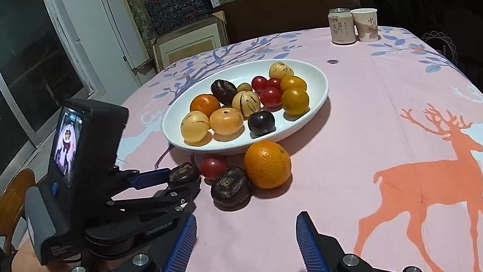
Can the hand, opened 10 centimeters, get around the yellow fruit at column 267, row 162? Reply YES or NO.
YES
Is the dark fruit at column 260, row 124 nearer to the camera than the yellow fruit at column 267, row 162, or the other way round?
The yellow fruit
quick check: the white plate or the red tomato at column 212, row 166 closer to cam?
The red tomato
